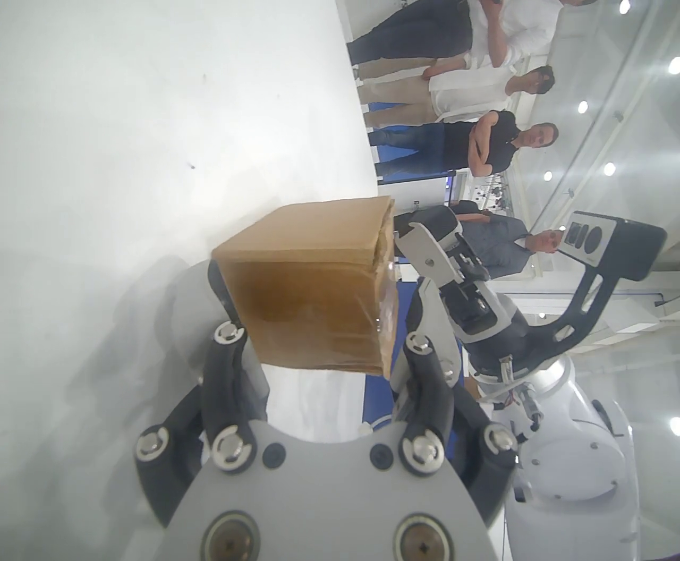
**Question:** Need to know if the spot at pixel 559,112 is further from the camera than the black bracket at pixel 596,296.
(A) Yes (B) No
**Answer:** (A) Yes

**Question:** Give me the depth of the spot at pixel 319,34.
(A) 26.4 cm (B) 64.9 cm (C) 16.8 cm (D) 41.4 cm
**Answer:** (A) 26.4 cm

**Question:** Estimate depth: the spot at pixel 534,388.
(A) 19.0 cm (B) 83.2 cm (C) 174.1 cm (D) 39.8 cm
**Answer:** (A) 19.0 cm

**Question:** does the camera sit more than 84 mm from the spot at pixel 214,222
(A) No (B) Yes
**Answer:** (B) Yes

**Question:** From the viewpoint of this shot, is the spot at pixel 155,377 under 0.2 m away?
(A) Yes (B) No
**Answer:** (A) Yes

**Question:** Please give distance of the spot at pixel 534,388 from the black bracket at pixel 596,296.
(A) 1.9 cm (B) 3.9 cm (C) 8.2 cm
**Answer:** (C) 8.2 cm

